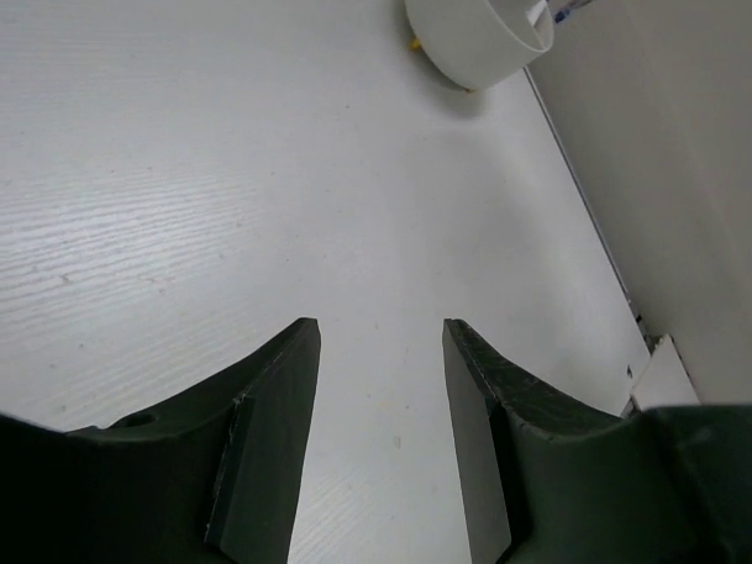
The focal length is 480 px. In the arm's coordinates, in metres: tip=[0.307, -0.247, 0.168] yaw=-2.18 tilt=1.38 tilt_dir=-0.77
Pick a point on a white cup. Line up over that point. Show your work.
White cup: at (476, 32)
Spot straight below the gripper: (197, 400)
Offset right in the picture ~ 0.170 m
Offset up in the picture ~ 0.345 m
Picture right, in the arm's axes = (cos(yaw), sin(yaw)) = (cos(-2.18), sin(-2.18)) = (-0.572, -0.820)
Picture up, in the arm's axes = (-sin(yaw), cos(yaw)) = (0.820, -0.572)
Move = offset right * picture right + offset up * picture up = 0.170 * (-0.572, -0.820) + 0.345 * (0.820, -0.572) = (0.186, -0.337) m
Target = tip + move = (0.307, -0.247) + (0.186, -0.337) = (0.493, -0.584) m
Distance to move = sqrt(0.186**2 + (-0.337)**2) = 0.385 m
Lined up before the move (within 0.02 m)? 0.385 >= 0.02, so no
